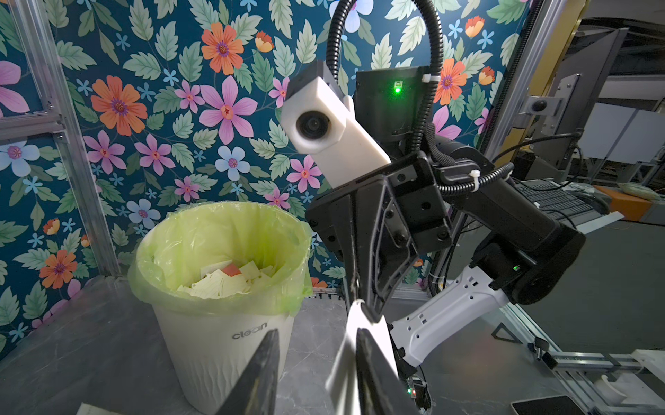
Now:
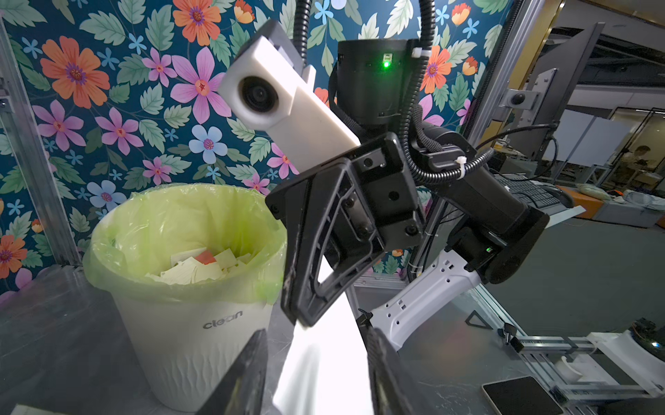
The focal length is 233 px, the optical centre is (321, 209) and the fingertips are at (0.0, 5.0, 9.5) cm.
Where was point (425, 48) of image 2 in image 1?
[434, 74]
